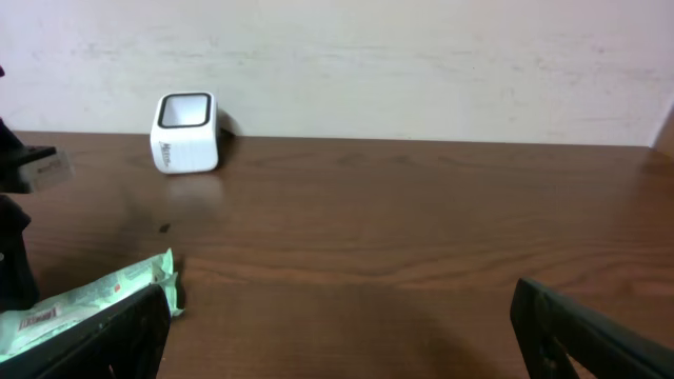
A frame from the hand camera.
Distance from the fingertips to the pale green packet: 29 cm.
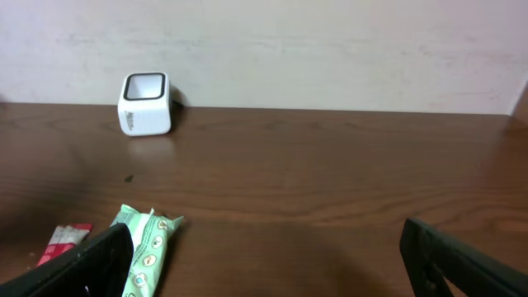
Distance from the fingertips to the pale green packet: 20 cm.
